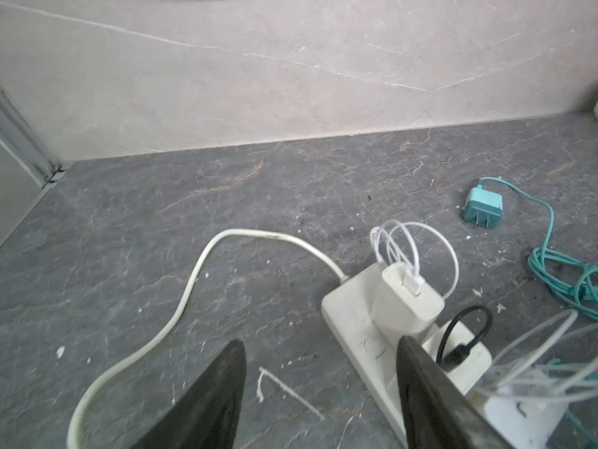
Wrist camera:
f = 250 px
Knock the teal plug at (x=483, y=206) into the power strip at (x=370, y=351): which way does the power strip at (x=370, y=351) go on camera, left or right? Return JSON.
=> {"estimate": "left"}
If you convert top-origin pixel y to y-up coordinates using y' = height - y, which has the larger y', the teal plug at (x=483, y=206) or the power strip at (x=370, y=351)? Return JSON.
=> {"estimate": "the teal plug"}
Sweeping across the picture rightward, which of the power strip at (x=370, y=351) or the teal plug at (x=483, y=206) gets touched first? Return JSON.
=> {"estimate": "the power strip"}
